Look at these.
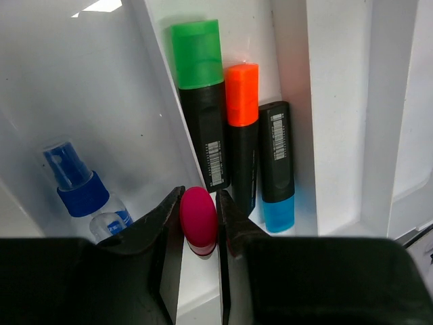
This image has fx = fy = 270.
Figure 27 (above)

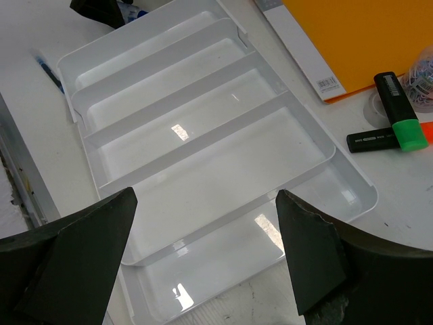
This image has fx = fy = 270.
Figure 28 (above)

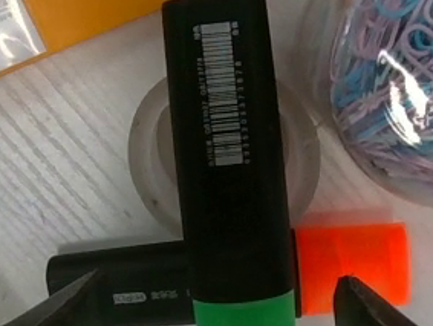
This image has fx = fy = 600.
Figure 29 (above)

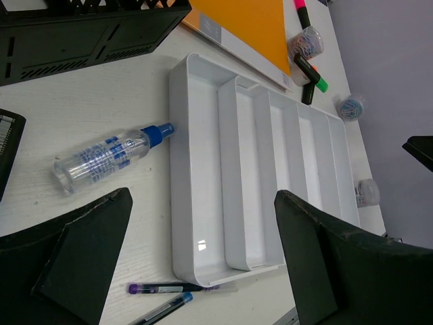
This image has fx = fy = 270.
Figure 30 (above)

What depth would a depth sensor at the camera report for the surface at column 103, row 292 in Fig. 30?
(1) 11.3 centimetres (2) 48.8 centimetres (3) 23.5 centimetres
(1)
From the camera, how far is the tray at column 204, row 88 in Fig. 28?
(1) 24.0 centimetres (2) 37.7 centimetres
(2)
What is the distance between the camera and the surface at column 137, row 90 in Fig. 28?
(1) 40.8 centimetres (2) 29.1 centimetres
(1)
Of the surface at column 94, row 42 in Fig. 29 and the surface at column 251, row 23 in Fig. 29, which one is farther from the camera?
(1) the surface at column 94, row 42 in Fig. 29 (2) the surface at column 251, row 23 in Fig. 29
(1)
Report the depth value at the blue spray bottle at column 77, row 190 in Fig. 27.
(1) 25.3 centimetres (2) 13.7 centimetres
(2)
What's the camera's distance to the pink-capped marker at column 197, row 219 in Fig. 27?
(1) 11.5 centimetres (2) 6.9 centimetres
(1)
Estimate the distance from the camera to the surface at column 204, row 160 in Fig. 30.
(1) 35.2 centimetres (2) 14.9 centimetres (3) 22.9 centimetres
(1)
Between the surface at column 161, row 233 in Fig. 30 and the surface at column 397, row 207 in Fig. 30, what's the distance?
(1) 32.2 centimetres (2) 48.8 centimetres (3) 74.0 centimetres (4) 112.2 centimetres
(3)
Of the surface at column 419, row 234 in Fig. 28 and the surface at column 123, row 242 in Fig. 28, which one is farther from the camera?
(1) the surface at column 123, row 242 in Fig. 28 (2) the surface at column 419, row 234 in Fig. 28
(2)
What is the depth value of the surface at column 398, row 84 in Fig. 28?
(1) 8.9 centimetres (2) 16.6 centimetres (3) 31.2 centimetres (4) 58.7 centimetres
(3)
